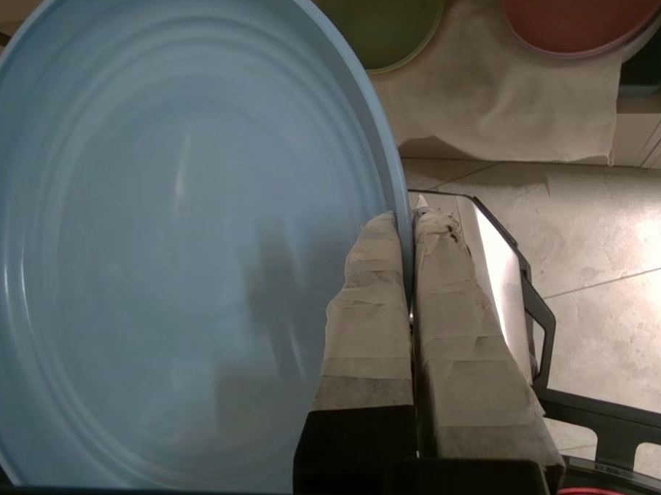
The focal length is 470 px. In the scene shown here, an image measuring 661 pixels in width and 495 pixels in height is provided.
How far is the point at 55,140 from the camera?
19.7cm

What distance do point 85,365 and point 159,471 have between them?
53 mm

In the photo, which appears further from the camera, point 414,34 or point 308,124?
point 414,34

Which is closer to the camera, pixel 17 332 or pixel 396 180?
pixel 396 180

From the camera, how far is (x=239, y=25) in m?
0.164

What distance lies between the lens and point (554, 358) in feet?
3.264

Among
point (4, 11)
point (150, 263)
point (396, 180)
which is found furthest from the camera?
point (4, 11)

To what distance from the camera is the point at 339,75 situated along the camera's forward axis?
145 millimetres

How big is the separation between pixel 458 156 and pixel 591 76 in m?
0.513

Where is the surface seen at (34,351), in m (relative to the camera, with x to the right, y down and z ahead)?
(-0.120, 0.043, 0.200)

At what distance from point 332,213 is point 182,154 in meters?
0.068

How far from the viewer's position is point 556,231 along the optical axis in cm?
100.2

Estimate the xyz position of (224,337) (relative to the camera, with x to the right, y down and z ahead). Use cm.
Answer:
(-4.1, 3.5, 18.9)

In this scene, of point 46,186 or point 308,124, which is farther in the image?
point 46,186

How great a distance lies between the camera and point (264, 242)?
179 mm

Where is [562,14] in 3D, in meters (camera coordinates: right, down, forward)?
(0.291, -0.291, 0.560)

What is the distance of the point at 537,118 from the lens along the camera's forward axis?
651 mm

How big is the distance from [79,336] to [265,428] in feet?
0.290

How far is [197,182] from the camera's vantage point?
18.8 cm

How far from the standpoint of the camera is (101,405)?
0.646 feet

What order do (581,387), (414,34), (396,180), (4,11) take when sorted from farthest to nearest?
(581,387), (414,34), (4,11), (396,180)

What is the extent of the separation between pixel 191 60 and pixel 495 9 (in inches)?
22.07

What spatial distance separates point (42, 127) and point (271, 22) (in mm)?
105
